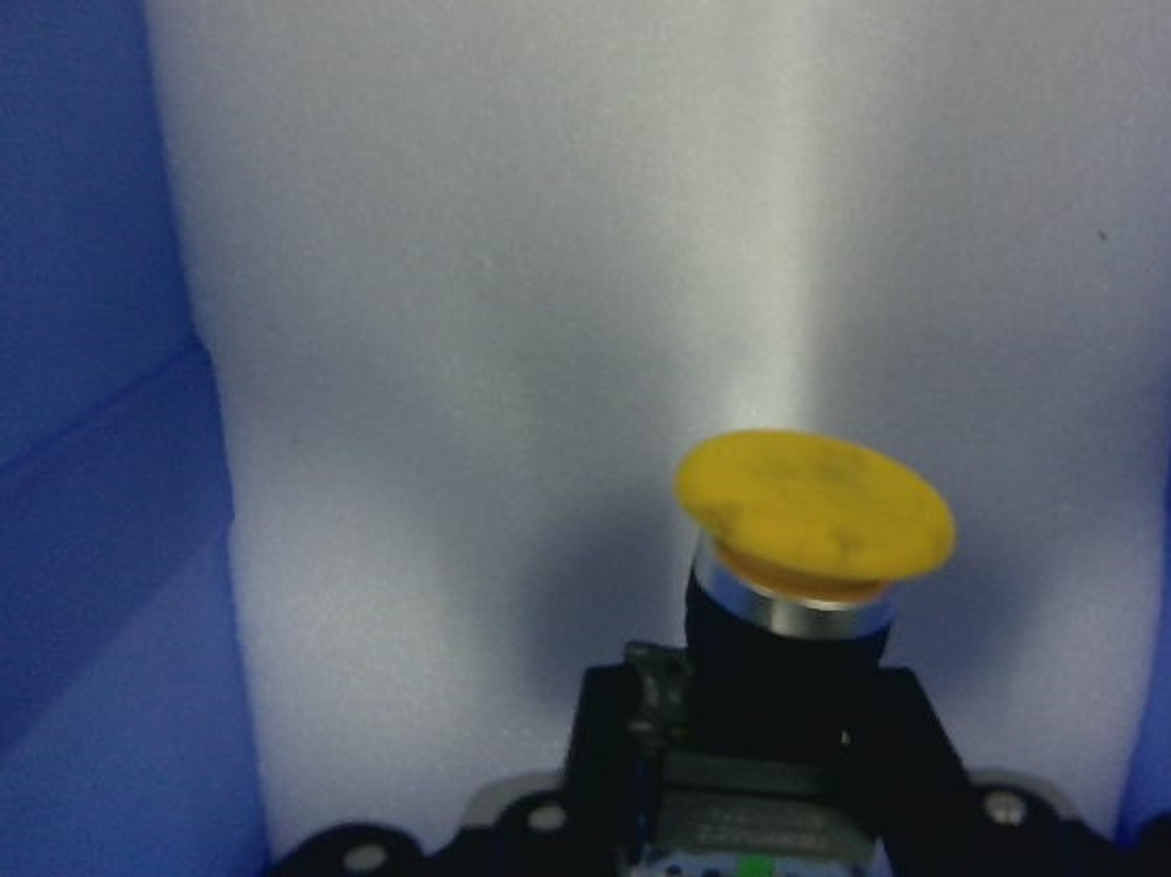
Prompt: If the camera photo were rotated 360 degrees, which side of the foam would the yellow button located at (808, 515) appear on: left or right?
Response: right

Prompt: To make the centring error on the yellow button located at (808, 515) worse, should the camera be rotated right or left?
Response: left

Prompt: Reading the image from its top edge downward, does the foam come after the yellow button located at (808, 515)?
Response: no

